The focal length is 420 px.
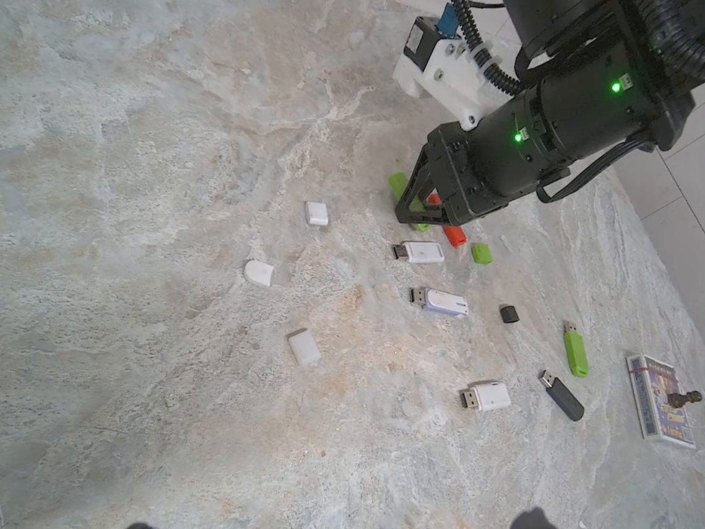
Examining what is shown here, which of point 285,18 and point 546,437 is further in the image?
point 285,18

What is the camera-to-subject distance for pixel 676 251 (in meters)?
0.655

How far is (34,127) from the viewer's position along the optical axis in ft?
0.866

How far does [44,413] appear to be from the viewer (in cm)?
20.1

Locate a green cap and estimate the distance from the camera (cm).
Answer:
(482, 252), 41.5 cm

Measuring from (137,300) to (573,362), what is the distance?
1.290ft

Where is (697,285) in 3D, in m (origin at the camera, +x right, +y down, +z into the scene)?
(0.518, 0.033, 0.634)

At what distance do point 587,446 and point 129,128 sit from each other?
1.491 ft

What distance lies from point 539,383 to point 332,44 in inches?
14.99

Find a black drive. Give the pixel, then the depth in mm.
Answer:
(565, 397), 382 mm

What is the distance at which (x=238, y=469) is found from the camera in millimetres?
231

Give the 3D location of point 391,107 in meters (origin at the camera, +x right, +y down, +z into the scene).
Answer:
(0.040, -0.154, 0.456)

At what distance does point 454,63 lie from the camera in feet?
1.110

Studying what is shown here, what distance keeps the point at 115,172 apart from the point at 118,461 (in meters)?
0.171

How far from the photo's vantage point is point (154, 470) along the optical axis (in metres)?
0.212

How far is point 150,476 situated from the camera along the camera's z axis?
209 mm

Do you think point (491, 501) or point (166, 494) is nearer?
point (166, 494)

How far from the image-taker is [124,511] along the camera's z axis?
7.77 inches

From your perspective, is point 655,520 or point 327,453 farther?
point 655,520

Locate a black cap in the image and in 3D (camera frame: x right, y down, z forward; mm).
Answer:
(507,315), at (147, 48, 396)
